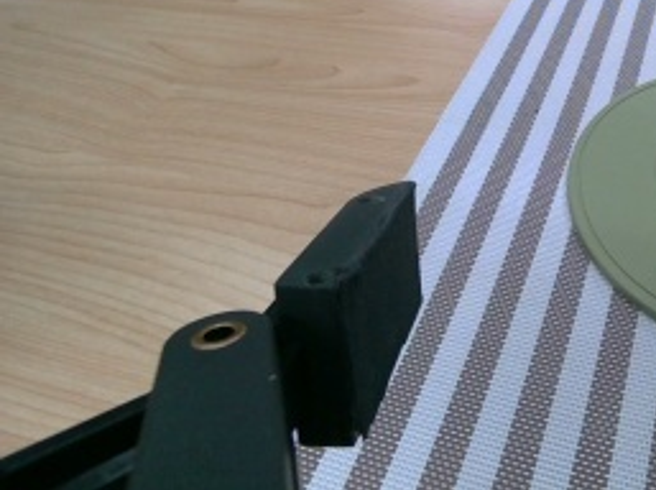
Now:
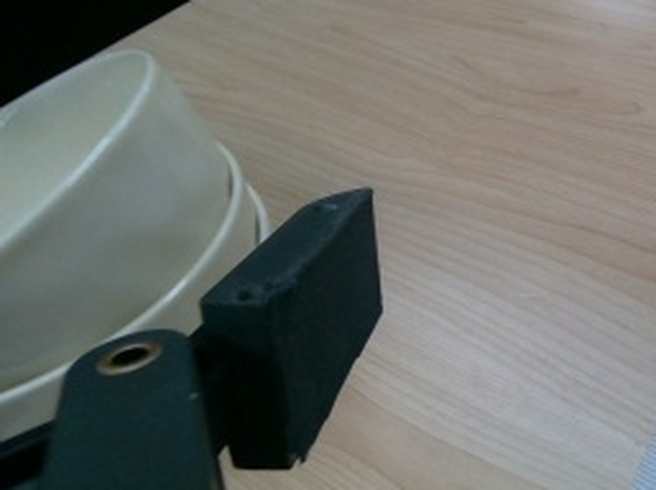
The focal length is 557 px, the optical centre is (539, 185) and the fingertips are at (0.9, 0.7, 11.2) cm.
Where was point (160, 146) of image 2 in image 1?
out of view
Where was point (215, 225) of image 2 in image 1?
out of view
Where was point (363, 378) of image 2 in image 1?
out of view
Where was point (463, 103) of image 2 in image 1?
[150, 88]
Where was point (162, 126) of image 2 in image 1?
out of view
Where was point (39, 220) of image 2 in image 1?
out of view
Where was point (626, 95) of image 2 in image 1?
[326, 60]
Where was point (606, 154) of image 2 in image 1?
[293, 119]
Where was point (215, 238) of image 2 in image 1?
out of view
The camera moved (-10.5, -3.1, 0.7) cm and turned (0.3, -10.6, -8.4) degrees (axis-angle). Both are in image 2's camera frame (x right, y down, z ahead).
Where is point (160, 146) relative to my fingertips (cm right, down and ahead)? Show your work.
In image 1: out of view, so can't triangulate
Depth by eye ≈ 16.0 cm
Right of the camera = (x − centre x) × depth ÷ focal length = (160 − 539) × 16.0 ÷ 557 = -10.9 cm
Down from the camera = (y − centre y) × depth ÷ focal length = (146 − 185) × 16.0 ÷ 557 = -1.1 cm
From the fingertips = (right, down, depth) − fingertips = (-10.9, -1.1, 16.0) − (0.9, 0.7, 11.2) = (-11.8, -1.8, 4.8) cm
Is that point where the fingertips would close? no
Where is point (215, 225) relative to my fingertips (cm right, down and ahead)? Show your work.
In image 1: out of view, so can't triangulate
Depth by eye ≈ 17.6 cm
Right of the camera = (x − centre x) × depth ÷ focal length = (215 − 539) × 17.6 ÷ 557 = -10.2 cm
Down from the camera = (y − centre y) × depth ÷ focal length = (225 − 185) × 17.6 ÷ 557 = 1.3 cm
From the fingertips = (right, down, depth) − fingertips = (-10.2, 1.3, 17.6) − (0.9, 0.7, 11.2) = (-11.1, 0.6, 6.4) cm
Is that point where the fingertips would close? no
